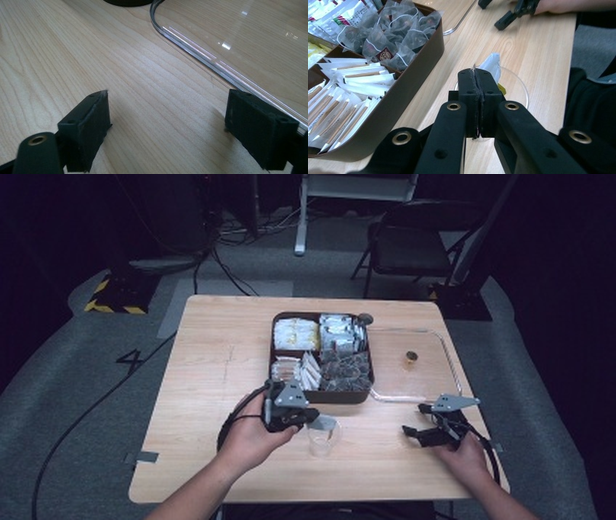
Prompt: Does the point at (x=513, y=58) lie farther from the camera than the point at (x=363, y=24)? Answer yes or no.
Response: yes

Prompt: What's the distance to the point at (x=398, y=102) from the camera position? Report lengths in cm. Just the number.
Response: 21.2

Prompt: How distant is the point at (x=363, y=24) from the point at (x=482, y=8)? Report lengths in cm. Just the number.
Response: 24.8

Prompt: Determine whether the point at (x=482, y=8) is positioned at a distance of less than 20cm from the camera. Answer yes or no.
Response: no

Prompt: depth of the point at (x=431, y=107)
Report lengths in cm. Just the number.
Response: 24.1

Prompt: How distant is the point at (x=431, y=107) from the point at (x=396, y=142)? Report lengths in cm. Just the number.
Response: 18.4

Prompt: How far back from the lens is the point at (x=425, y=13)? Report lengths in cm. Just the number.
Response: 26.7

